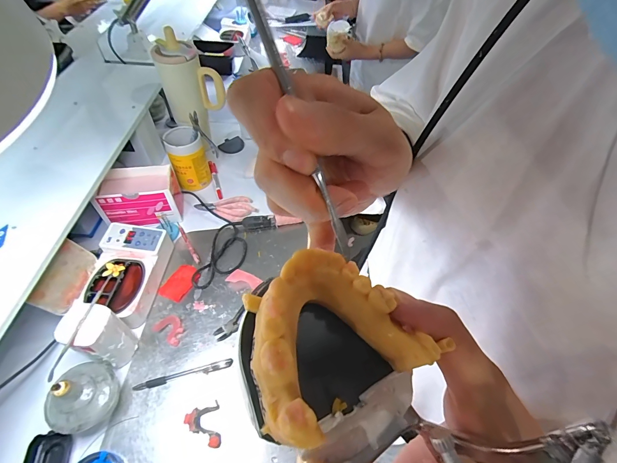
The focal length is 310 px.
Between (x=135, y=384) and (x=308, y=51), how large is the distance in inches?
48.05

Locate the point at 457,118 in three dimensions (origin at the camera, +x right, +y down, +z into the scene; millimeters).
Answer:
(107, -82, 227)

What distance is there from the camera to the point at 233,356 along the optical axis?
0.550m

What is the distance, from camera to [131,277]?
0.592 meters

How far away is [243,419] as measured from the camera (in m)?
0.494

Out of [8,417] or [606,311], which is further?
[8,417]

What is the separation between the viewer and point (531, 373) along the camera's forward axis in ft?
0.552

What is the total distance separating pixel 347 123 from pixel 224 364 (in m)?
0.519

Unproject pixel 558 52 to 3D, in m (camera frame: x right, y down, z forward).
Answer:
(0.138, -0.099, 0.174)

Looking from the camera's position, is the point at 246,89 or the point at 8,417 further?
the point at 8,417

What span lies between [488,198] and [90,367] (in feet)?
1.889

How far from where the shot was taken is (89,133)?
0.639m

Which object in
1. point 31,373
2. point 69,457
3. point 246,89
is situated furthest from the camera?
point 31,373

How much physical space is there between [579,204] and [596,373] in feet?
0.269

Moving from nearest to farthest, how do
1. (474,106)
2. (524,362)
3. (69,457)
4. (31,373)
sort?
(524,362) < (474,106) < (69,457) < (31,373)

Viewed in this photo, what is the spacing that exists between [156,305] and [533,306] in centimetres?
60.7

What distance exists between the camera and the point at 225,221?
728 mm

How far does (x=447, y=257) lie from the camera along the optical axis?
0.229 m

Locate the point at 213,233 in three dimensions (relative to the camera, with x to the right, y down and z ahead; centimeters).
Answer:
(-21.6, 0.4, 71.8)

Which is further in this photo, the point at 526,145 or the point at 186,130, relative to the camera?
the point at 186,130

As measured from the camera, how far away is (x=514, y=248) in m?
0.187

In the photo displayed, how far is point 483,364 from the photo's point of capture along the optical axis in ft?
0.417
